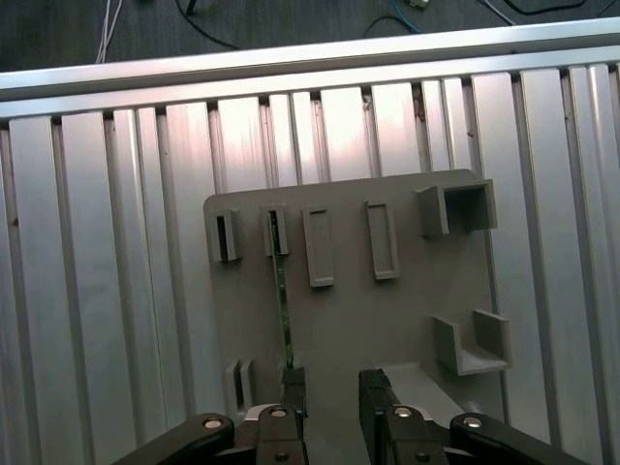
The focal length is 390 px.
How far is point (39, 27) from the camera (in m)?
1.15
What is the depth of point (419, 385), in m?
0.25
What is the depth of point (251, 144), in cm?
29.4
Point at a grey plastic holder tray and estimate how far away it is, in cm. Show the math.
Pixel: (388, 288)
Edge pixels: (219, 336), (490, 307)
Size in the image = sqrt((490 - 219)**2 + (336 - 307)**2) = 273 px
True size ~ 20.5 cm
Distance = focal length * true size / size in the image = 390 * 20.5 / 273 = 29.3 cm
